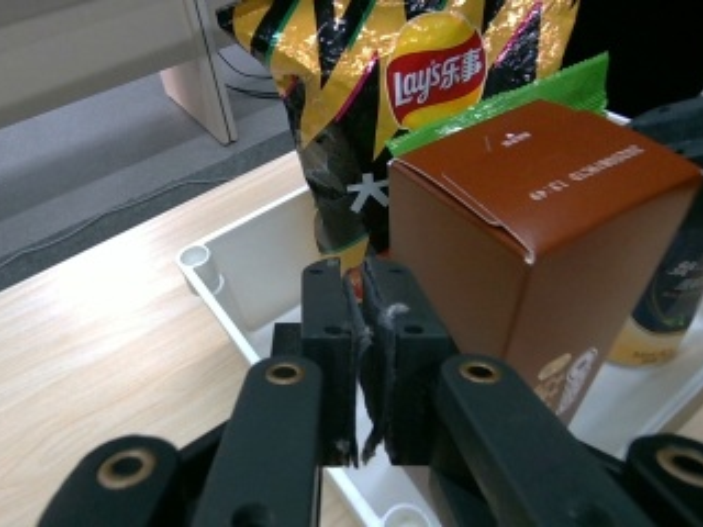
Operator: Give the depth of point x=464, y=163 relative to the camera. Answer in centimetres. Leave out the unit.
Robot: 12.1
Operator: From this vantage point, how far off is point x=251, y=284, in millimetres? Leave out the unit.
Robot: 297
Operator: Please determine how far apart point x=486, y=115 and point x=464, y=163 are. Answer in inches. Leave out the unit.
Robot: 4.3
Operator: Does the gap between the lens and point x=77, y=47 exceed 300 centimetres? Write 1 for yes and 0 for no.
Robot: 0
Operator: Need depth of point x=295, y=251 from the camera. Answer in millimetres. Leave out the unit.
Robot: 306
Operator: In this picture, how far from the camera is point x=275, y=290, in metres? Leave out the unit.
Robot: 0.313
